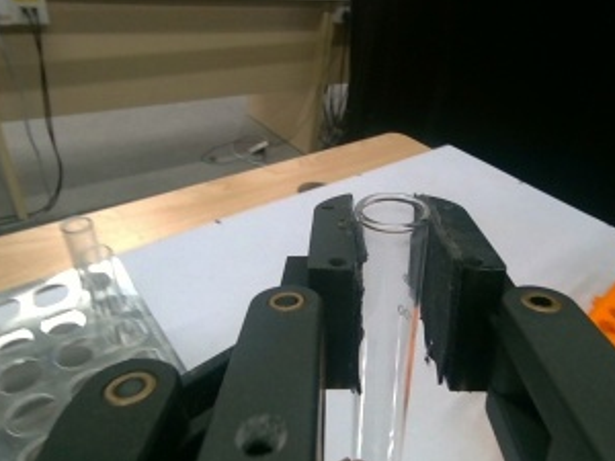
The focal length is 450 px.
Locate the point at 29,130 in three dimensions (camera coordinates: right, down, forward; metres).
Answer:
(-0.840, -0.306, 1.405)

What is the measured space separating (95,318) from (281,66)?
5.589ft

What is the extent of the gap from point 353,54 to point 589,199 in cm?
87.2

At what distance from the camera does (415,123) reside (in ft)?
5.023

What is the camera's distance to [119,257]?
1.285ft

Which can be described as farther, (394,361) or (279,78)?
(279,78)

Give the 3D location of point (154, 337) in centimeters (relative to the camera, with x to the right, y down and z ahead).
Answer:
(-7.9, 5.5, 23.7)

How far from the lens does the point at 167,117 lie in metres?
2.332

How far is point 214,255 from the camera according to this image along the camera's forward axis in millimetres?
409

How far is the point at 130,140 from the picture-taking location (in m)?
2.089

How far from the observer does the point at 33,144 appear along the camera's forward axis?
4.756ft

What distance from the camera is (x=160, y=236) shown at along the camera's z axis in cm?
45.4

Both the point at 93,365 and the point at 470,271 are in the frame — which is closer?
the point at 470,271

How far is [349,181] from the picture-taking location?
21.50 inches

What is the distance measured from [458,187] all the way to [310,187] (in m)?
0.189

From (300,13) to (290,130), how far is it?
0.563 m

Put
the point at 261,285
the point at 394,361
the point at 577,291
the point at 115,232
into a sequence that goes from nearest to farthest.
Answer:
the point at 394,361 < the point at 261,285 < the point at 577,291 < the point at 115,232
